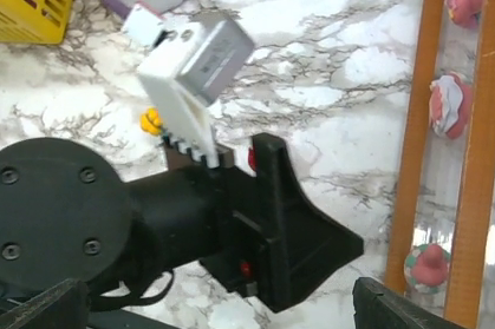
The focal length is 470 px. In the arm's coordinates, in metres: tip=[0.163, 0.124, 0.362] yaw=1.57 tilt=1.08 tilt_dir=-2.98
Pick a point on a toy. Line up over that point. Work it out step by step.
Toy: pixel (450, 103)
Going straight down, the gripper lands at: (291, 300)
Gap right in the picture ≈ 0.117 m
Gap up in the picture ≈ 0.171 m
Picture right, in the arm's axes = (cos(yaw), sin(yaw)) = (cos(1.57), sin(1.57)) = (0.001, 1.000)
Picture up, in the arm's axes = (-sin(yaw), cos(yaw)) = (-1.000, 0.001)
Move = gap right · picture right + gap up · picture up = 0.117 · (0.001, 1.000) + 0.171 · (-1.000, 0.001) = (-0.171, 0.117) m
Goal = tip + move = (0.163, 0.124) + (-0.171, 0.117) = (-0.008, 0.241) m
Length of the move = √((-0.171)² + 0.117²) = 0.207 m
Lined up before moving (within 0.02 m)? 0.207 ≥ 0.02, so no
